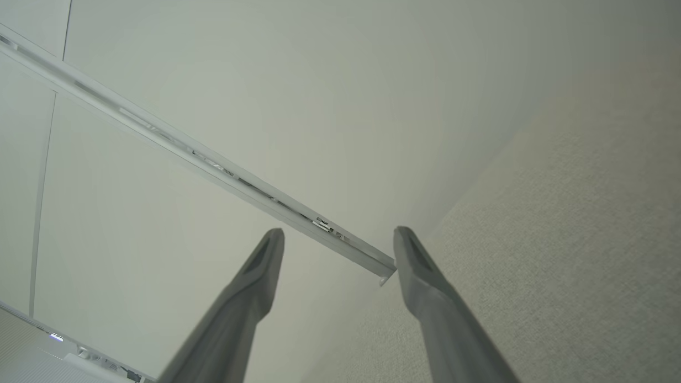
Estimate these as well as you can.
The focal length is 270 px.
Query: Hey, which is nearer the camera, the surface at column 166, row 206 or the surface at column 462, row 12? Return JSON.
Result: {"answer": "surface at column 462, row 12"}
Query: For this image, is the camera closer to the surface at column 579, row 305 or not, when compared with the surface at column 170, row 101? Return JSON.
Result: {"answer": true}
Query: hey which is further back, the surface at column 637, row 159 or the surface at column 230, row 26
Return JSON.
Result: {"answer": "surface at column 230, row 26"}
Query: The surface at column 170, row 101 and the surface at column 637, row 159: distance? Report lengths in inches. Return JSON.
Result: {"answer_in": 32.4}
